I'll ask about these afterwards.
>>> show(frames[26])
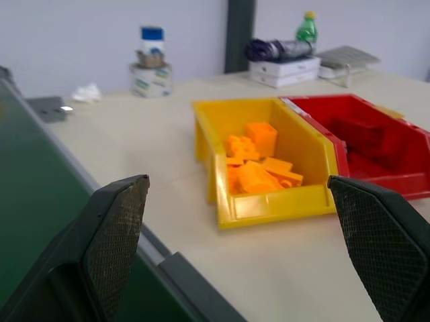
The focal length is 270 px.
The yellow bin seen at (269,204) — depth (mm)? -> 235 millimeters
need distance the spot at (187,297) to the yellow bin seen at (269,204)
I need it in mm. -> 135 millimeters
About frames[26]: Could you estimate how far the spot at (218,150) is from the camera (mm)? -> 238 millimeters
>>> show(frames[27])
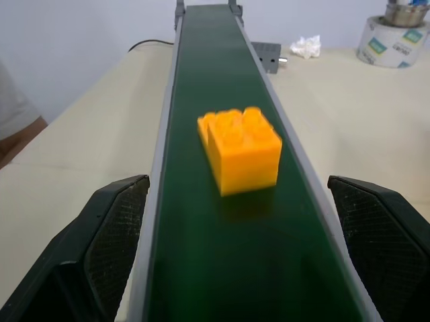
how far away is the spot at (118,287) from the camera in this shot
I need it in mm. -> 71 millimeters
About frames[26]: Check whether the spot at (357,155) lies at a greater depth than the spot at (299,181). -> Yep
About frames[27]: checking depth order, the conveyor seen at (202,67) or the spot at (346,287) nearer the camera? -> The spot at (346,287)
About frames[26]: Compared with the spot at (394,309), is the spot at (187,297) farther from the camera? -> Yep
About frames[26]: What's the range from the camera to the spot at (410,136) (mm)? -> 292 millimeters
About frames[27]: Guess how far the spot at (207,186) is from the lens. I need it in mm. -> 137 millimeters
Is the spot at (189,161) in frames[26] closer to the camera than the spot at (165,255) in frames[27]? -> Nope
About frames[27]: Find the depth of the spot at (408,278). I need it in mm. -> 61 millimeters
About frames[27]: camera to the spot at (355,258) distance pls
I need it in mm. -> 84 millimeters
